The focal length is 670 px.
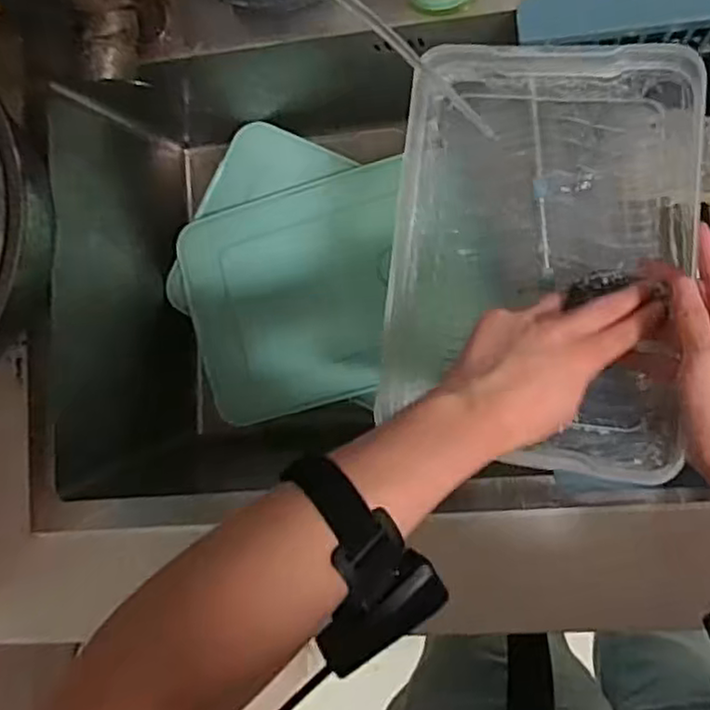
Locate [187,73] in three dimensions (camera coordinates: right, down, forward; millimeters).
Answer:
(-188, -321, 743)

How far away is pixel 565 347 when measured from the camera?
412 mm

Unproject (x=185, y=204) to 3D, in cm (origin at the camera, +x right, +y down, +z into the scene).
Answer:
(-18.4, -17.0, 74.9)

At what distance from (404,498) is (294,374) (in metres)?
0.343

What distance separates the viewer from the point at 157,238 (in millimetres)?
711

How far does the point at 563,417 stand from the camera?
411 mm

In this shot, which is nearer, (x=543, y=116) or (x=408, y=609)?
(x=408, y=609)

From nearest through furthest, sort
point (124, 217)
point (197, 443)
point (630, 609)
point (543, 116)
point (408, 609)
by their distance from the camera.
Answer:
point (408, 609) < point (630, 609) < point (543, 116) < point (124, 217) < point (197, 443)

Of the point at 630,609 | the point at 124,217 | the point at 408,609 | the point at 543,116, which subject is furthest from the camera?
the point at 124,217

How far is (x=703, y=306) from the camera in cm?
40.3

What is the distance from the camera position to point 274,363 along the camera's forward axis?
2.323ft

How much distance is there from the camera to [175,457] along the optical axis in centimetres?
72.6

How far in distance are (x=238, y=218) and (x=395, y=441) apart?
15.39 inches

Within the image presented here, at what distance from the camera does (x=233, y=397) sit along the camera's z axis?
2.343 ft

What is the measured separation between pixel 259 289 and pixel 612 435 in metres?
0.388

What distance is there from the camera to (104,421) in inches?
25.88

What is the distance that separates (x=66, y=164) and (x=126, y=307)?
0.479 ft

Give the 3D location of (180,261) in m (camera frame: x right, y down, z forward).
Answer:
(-0.180, -0.102, 0.724)

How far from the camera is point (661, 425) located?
45.7 cm

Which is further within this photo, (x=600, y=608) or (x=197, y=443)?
(x=197, y=443)

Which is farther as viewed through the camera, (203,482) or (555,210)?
(203,482)

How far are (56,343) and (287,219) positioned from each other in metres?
0.238

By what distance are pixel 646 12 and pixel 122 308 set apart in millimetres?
539
